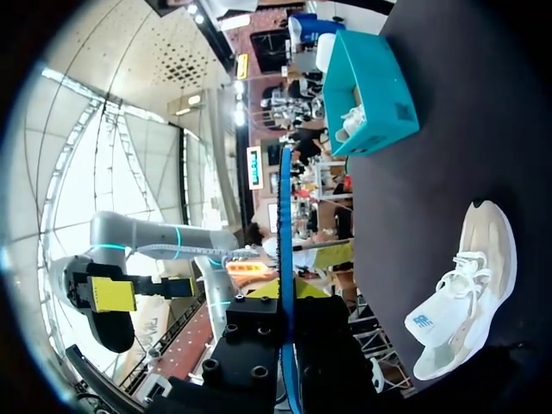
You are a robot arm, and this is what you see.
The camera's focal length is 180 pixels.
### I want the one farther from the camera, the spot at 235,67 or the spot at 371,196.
The spot at 235,67.

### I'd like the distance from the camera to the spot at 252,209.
719 centimeters.

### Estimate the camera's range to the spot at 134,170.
335 centimeters.

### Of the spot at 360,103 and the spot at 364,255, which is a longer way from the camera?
The spot at 364,255.

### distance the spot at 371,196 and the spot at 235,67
658 centimeters.

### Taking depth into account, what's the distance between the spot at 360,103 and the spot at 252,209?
683 centimeters.

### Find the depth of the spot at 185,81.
406 centimeters.

